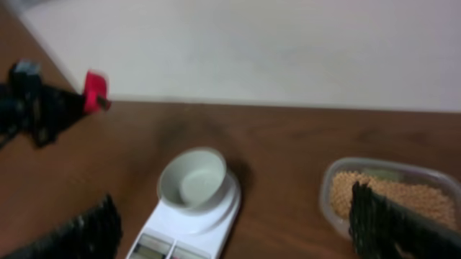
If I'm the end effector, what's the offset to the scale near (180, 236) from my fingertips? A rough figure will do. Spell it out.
left by eight centimetres; down by twenty-five centimetres; forward by twenty centimetres
